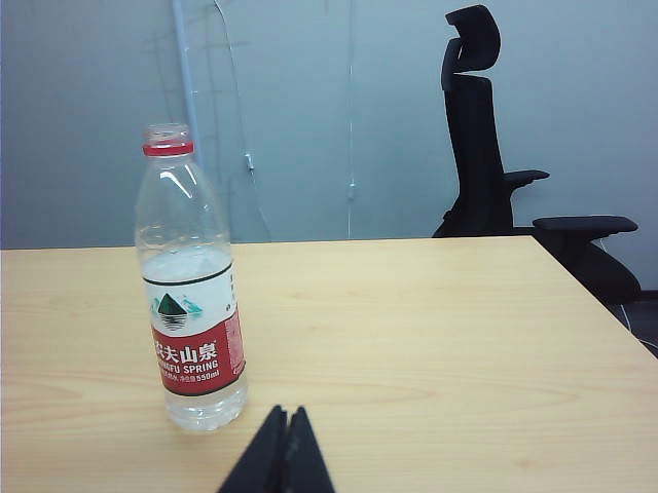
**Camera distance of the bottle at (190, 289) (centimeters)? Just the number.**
30.9

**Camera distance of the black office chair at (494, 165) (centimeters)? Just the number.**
120.5

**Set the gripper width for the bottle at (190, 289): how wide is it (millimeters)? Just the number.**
60

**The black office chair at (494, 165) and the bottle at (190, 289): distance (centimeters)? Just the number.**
105.4

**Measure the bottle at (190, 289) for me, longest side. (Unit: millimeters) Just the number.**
224

